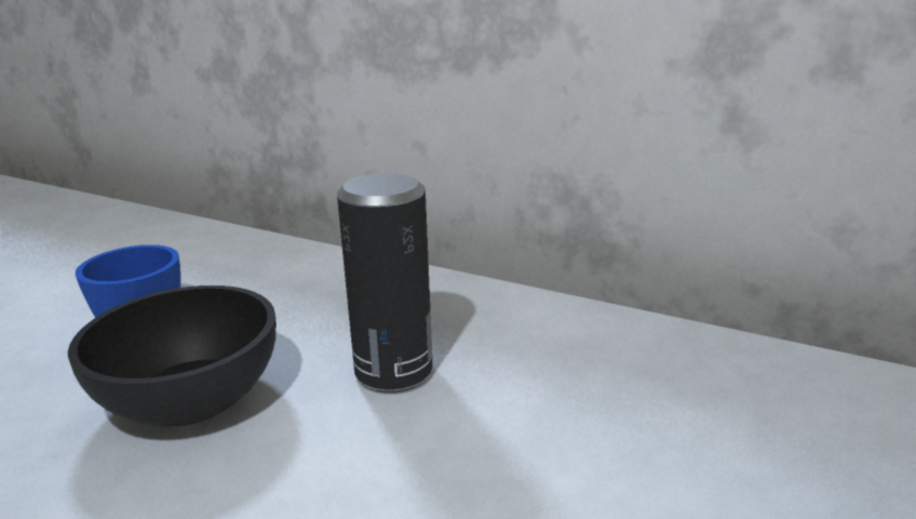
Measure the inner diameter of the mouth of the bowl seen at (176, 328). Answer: approx. 10.9 centimetres
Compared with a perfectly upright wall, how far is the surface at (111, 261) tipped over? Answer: approx. 5 deg
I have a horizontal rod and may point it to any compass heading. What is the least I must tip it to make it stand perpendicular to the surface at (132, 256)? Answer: approx. 5 deg
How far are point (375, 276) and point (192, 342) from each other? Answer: approx. 15.7 centimetres
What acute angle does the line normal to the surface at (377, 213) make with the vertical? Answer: approx. 90 deg
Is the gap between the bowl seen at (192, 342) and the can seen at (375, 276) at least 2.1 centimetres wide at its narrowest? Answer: yes
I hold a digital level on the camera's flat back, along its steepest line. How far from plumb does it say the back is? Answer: approx. 24 deg
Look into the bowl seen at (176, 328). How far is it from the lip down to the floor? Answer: approx. 4.4 centimetres
